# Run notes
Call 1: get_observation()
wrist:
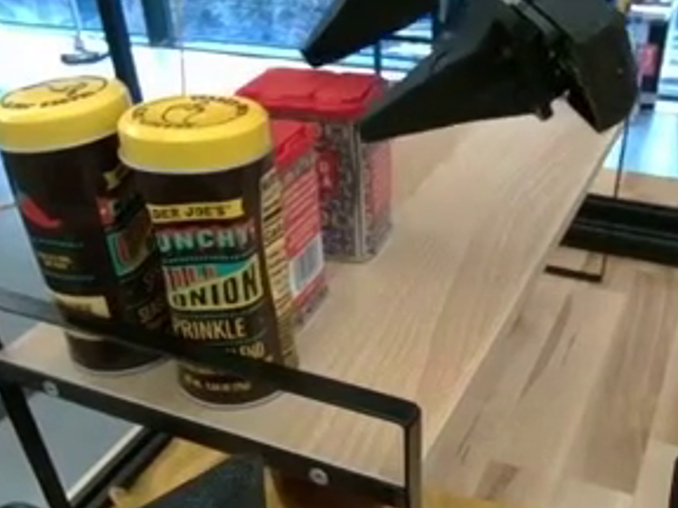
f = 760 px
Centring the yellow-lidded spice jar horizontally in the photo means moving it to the right.
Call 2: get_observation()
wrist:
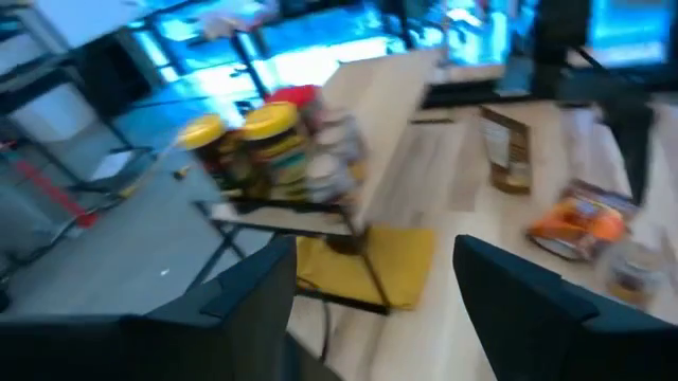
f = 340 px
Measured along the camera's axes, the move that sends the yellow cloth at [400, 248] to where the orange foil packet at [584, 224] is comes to 20.2 cm right, 3.8 cm up and 7.0 cm back.
